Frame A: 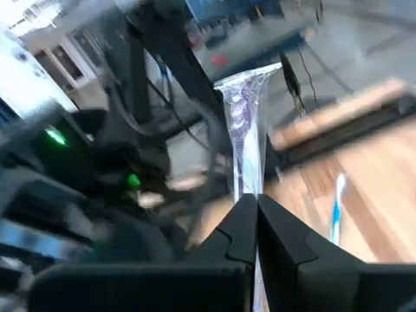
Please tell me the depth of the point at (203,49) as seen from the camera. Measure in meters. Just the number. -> 1.31
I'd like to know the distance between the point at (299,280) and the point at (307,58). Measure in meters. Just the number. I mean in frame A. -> 3.65
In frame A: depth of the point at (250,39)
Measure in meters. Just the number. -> 1.08
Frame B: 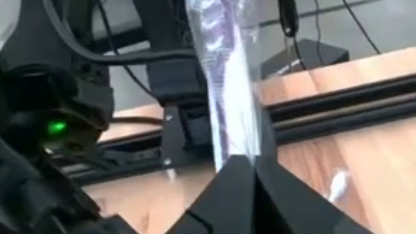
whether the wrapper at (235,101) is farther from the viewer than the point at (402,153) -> No.
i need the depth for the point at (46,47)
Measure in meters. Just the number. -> 0.29
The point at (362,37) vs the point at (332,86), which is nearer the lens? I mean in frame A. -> point at (332,86)
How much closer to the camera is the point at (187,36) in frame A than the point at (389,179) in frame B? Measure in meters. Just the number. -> 0.12
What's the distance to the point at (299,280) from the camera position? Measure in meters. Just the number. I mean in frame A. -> 0.06
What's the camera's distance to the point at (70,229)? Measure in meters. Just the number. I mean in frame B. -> 0.17
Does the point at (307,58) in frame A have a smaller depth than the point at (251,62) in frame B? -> No.
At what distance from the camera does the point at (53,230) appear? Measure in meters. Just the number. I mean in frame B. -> 0.17
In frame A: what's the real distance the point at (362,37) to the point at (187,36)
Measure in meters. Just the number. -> 3.37
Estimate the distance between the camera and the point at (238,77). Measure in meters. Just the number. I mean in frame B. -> 0.12
